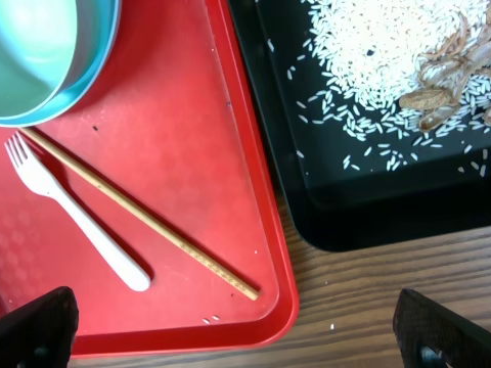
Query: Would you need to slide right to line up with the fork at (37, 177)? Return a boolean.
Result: false
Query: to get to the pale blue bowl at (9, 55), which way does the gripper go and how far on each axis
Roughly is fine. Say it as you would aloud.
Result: left by one hundred fifty-four millimetres, up by fifty-seven millimetres, forward by one hundred sixty-six millimetres
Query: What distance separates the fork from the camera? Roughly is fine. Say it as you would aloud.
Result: two hundred forty-eight millimetres
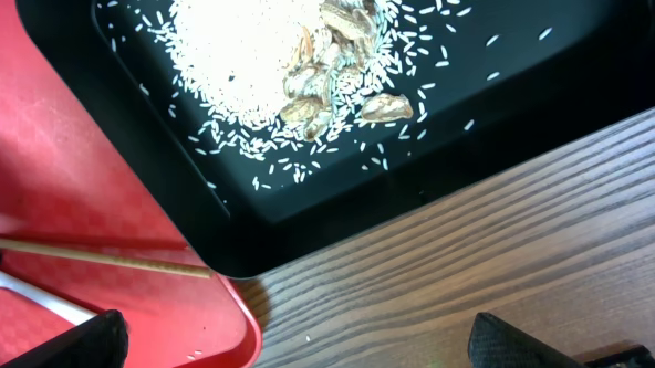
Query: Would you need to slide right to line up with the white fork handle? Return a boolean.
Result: false
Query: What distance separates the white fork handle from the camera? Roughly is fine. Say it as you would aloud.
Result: two hundred ninety-two millimetres
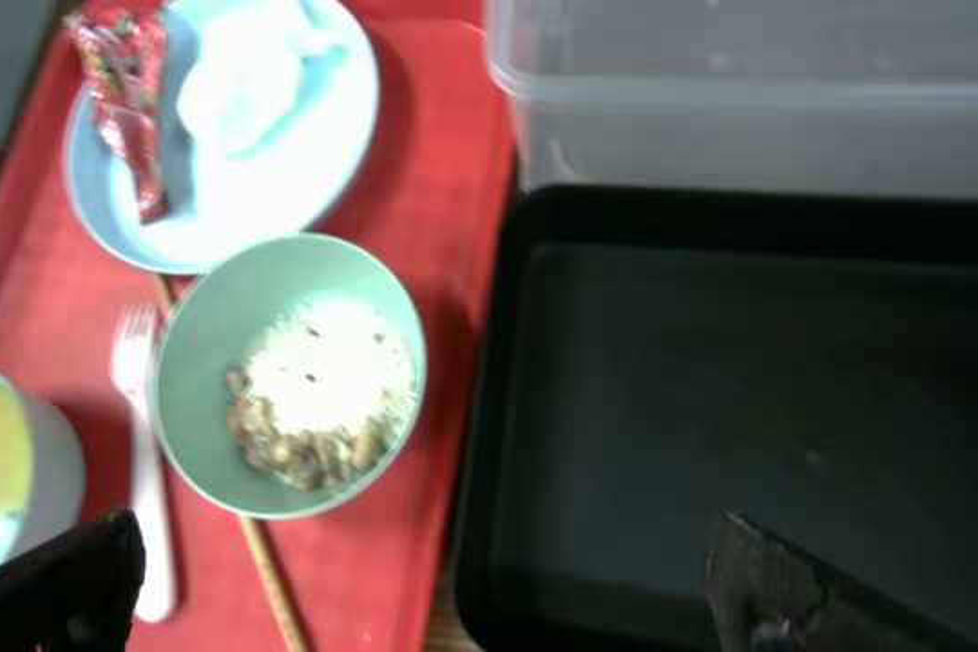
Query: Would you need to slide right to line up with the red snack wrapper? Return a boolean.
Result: false
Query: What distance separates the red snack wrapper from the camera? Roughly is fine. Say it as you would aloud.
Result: three hundred forty-one millimetres
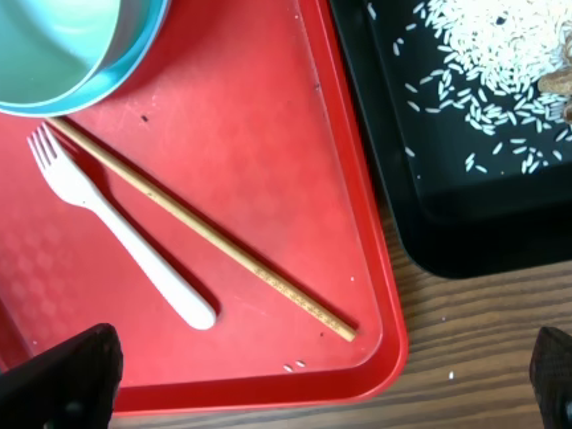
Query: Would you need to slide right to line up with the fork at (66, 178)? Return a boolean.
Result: false
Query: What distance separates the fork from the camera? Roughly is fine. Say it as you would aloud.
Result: two hundred forty-eight millimetres
